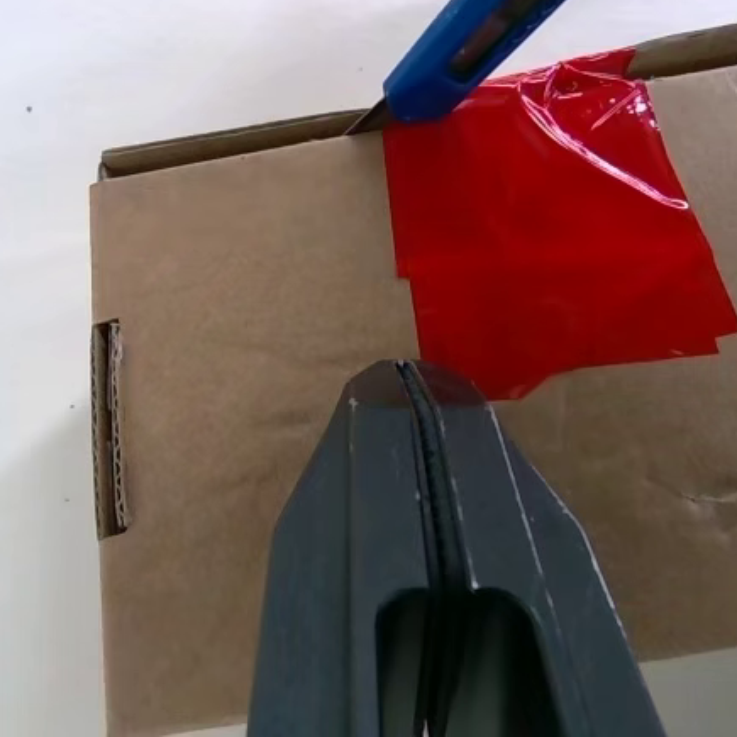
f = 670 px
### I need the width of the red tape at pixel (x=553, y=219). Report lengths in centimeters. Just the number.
5.0

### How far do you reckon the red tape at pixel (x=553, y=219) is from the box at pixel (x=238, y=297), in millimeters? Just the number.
53

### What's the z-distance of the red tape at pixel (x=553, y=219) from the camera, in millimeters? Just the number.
110

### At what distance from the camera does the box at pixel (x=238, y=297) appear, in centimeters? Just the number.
11.1

